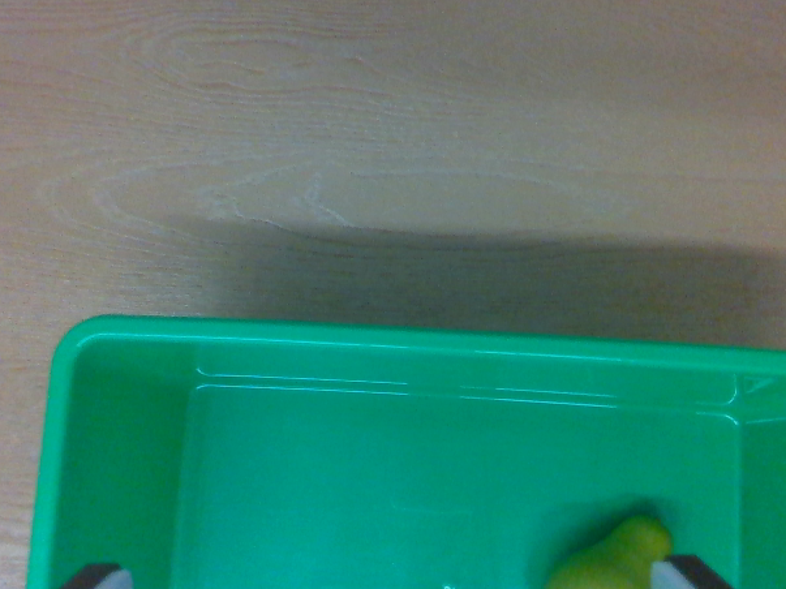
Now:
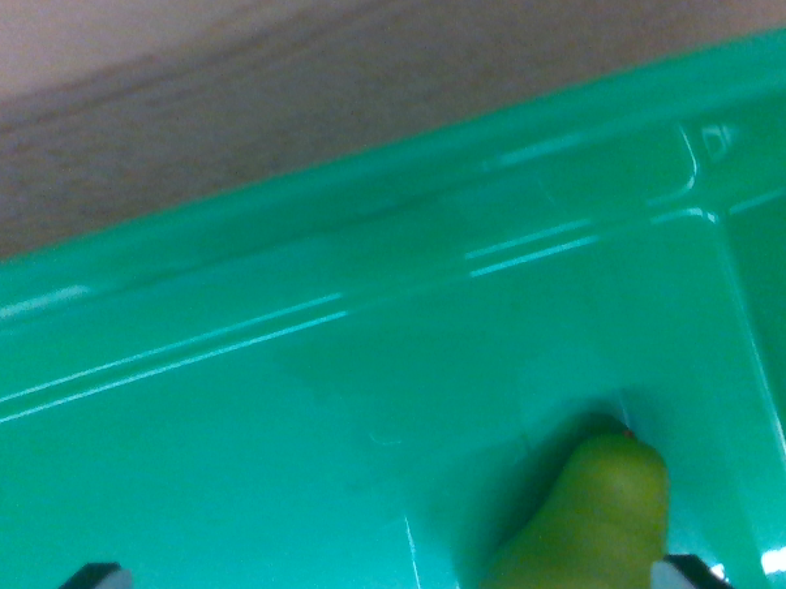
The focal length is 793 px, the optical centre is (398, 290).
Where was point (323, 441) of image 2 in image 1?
[489, 464]
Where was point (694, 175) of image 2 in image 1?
[732, 398]
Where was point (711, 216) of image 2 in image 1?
[735, 421]
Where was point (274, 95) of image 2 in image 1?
[527, 277]
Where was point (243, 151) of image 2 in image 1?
[500, 298]
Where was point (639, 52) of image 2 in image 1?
[723, 323]
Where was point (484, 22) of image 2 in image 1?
[647, 279]
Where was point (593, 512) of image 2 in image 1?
[630, 548]
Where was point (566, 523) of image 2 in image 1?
[614, 548]
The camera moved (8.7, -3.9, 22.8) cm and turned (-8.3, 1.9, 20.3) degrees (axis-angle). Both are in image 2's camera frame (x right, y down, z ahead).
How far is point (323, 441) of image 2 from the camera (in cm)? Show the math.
In image 1: (489, 464)
Lens distortion: small
Corrected for the turn = (489, 464) rotated by (8.3, -1.9, -20.3) degrees = (495, 312)
Parallax in x = 495 − 323 = 172 px
Pixels from centre = 495 − 398 = 97 px
Depth = (focal length × move right − pixels from centre × move ahead) / parallax = (793 × 8.7 − 97 × 22.8) / 172 = (6899.1 − 2211.6) / 172 = 4687.5 / 172 = 27.3 cm
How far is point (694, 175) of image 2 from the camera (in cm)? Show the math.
In image 1: (732, 398)
Lens distortion: small
Corrected for the turn = (732, 398) rotated by (8.3, -1.9, -20.3) degrees = (699, 168)
Parallax in y = 168 − 175 = -7 px, too small to triangulate
Estimated depth ≈ 26.3 cm
